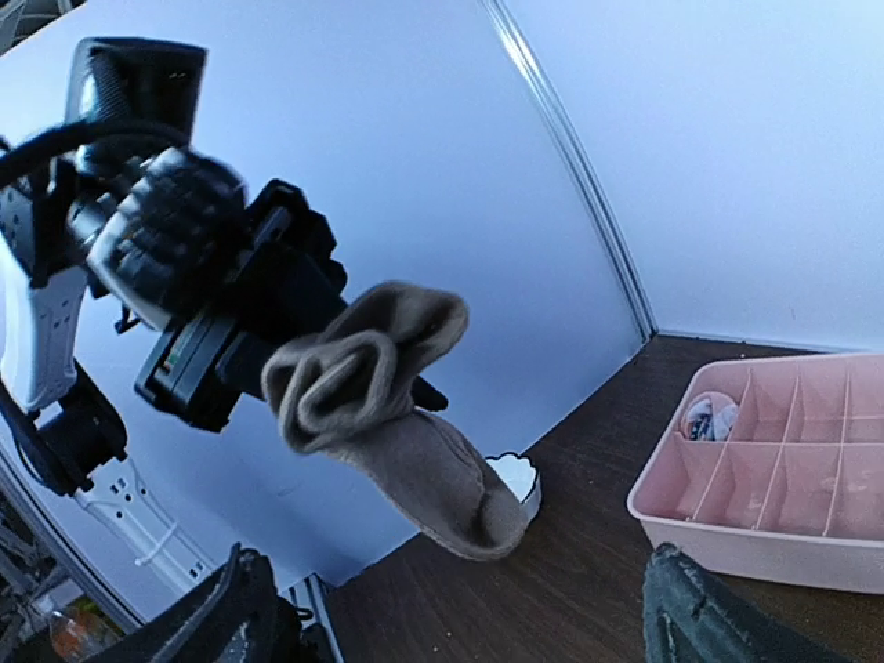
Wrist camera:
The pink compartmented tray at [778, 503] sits 39.3 cm from the gripper's fingertips.
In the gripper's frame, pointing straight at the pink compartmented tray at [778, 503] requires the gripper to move down.
